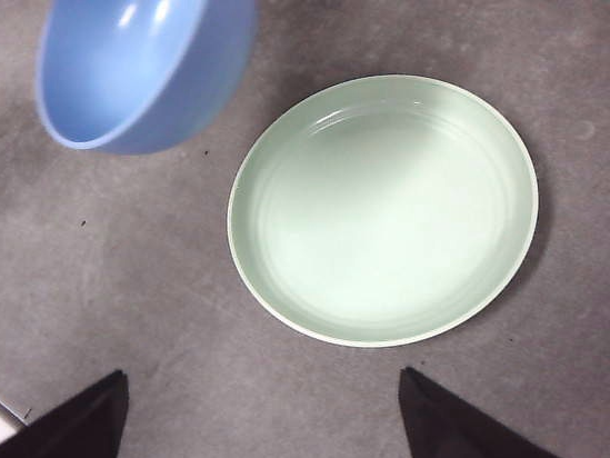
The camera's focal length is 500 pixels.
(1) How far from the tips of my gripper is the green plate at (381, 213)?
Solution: 25.3 centimetres.
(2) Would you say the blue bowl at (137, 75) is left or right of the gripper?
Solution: Left.
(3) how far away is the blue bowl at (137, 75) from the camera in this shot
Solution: 33.1 centimetres.
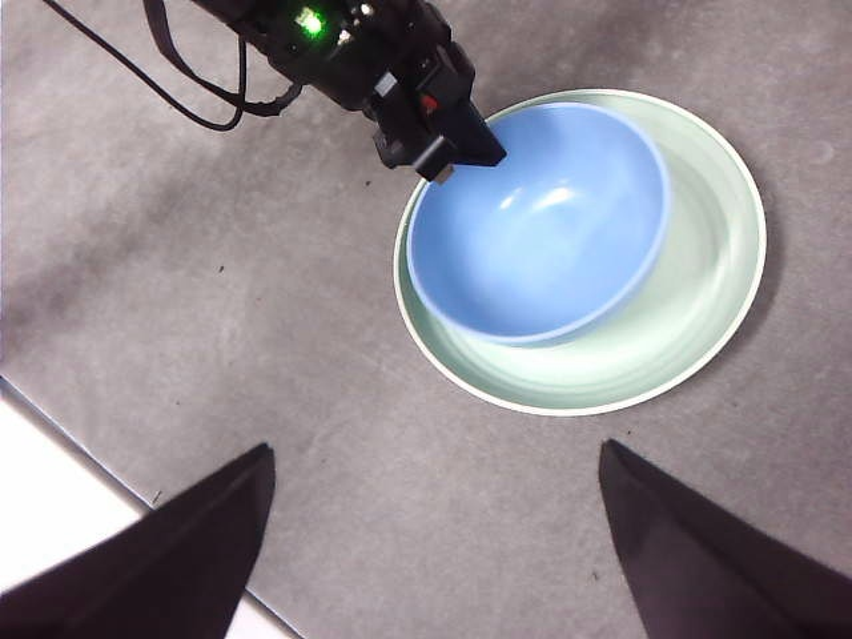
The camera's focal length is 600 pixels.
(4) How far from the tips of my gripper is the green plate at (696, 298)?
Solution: 24.6 centimetres.
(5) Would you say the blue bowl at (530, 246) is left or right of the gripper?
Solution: Right.
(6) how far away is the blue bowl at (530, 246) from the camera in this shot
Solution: 36.0 centimetres.
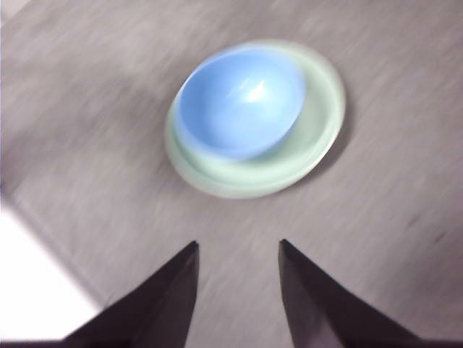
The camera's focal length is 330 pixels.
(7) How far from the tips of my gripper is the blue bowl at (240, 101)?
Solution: 29.9 centimetres.
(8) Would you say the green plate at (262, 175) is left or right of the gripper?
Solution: Right.
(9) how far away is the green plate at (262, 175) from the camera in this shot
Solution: 35.4 centimetres.
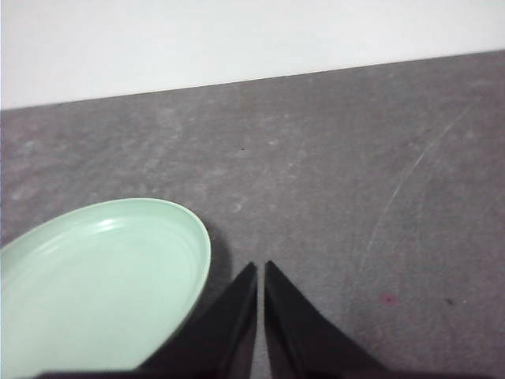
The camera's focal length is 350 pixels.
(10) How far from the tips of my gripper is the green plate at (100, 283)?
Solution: 22.4 centimetres.
